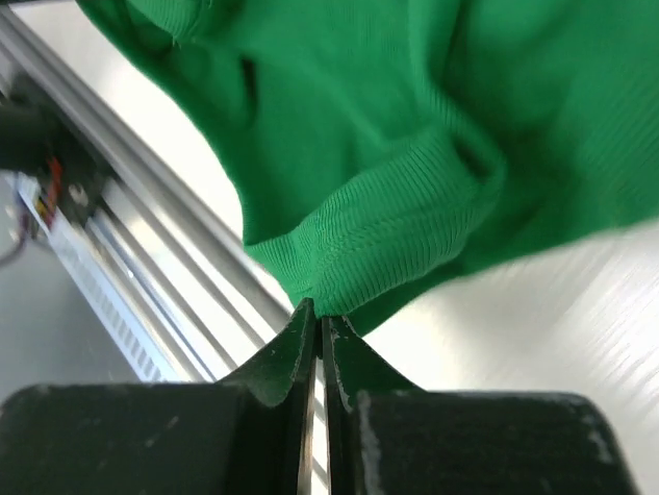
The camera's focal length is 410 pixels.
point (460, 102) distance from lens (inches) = 6.1
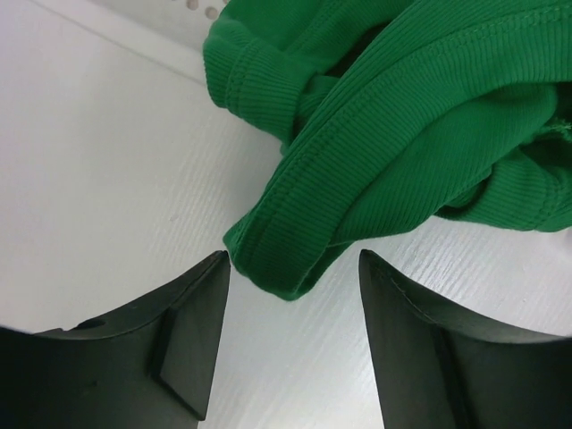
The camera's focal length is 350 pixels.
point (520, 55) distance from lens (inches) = 4.2
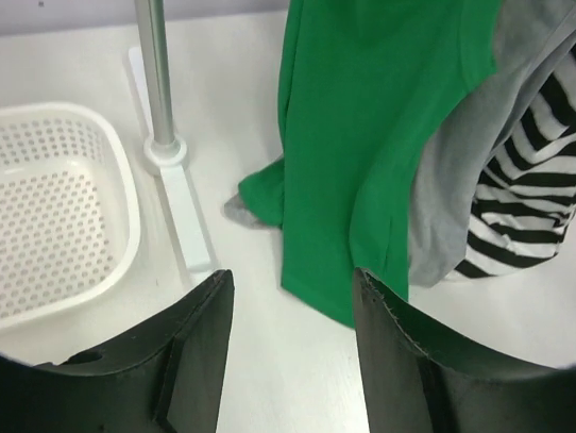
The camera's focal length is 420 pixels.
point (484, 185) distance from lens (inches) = 20.9
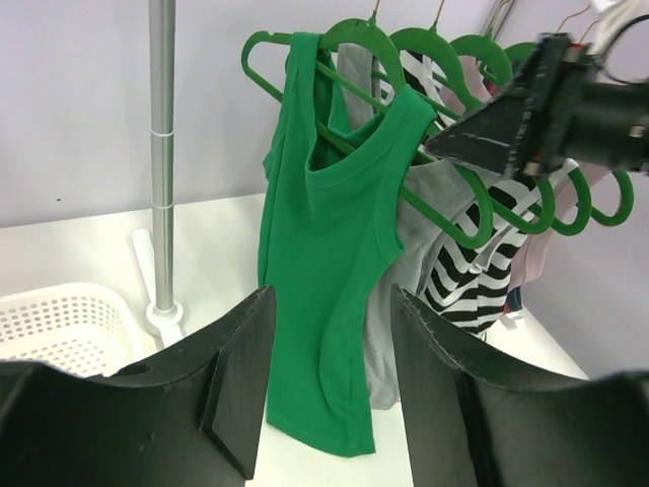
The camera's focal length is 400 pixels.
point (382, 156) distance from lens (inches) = 16.0
